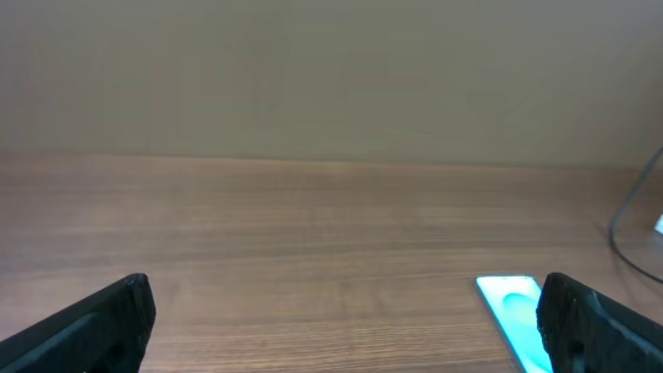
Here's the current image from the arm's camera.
The distance separating the phone from the fingertips is 0.39 m.
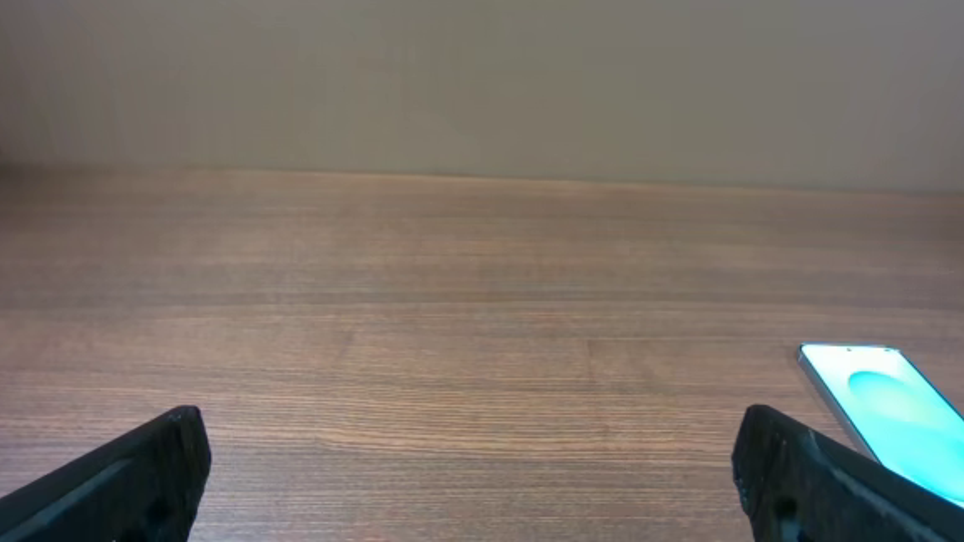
The distance separating the phone from the fingertips is 0.34 m.
